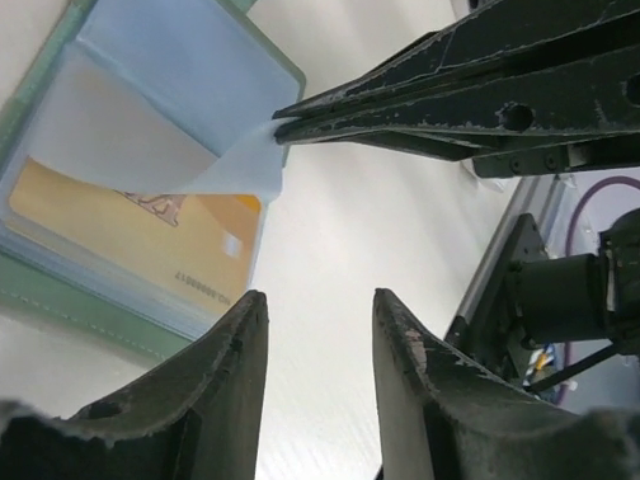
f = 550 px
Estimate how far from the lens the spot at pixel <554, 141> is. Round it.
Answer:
7 inches
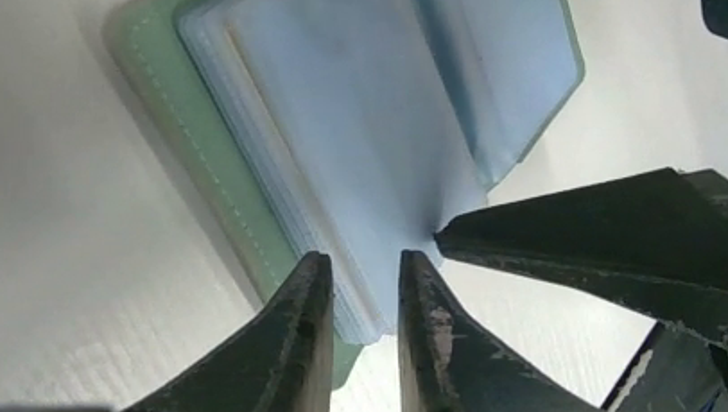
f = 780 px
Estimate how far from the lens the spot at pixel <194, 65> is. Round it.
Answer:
6 inches
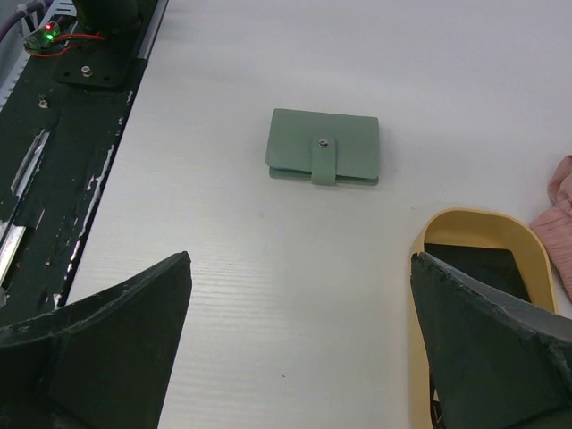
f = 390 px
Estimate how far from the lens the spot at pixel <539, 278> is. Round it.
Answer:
11 inches
